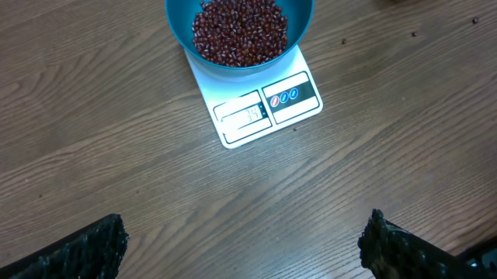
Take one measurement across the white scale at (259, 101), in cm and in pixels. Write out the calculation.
Physical size ≈ 15.4 cm
Opposite edges: (205, 102), (305, 61)
Apparent size = √((305 − 205)² + (102 − 61)²) = 108 px
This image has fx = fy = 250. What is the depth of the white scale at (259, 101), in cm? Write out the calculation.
Depth = focal length × physical size ÷ apparent size = 250 × 15.4 ÷ 108 = 35.6 cm
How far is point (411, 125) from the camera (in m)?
0.369
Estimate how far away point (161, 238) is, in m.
0.348
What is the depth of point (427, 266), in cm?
6.6
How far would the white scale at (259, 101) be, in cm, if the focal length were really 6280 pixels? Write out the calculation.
Depth = focal length × physical size ÷ apparent size = 6280 × 15.4 ÷ 108 = 895.5 cm
